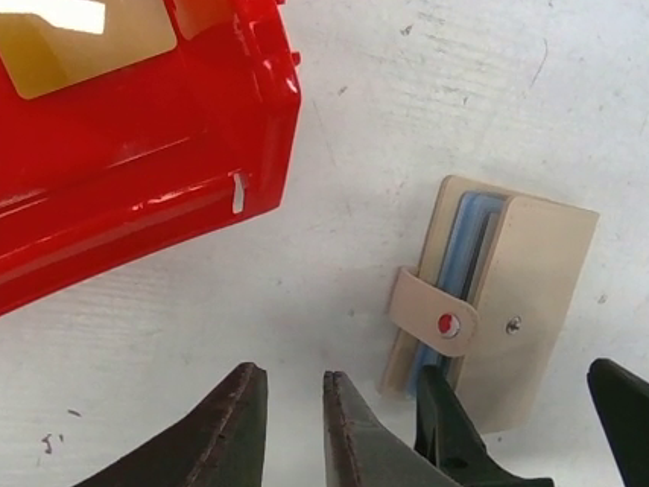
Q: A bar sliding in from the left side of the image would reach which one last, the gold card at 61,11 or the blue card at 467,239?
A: The blue card
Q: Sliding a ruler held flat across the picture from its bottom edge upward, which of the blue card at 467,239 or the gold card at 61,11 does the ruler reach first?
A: The blue card
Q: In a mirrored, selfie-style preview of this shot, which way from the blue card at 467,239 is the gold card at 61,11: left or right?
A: Right
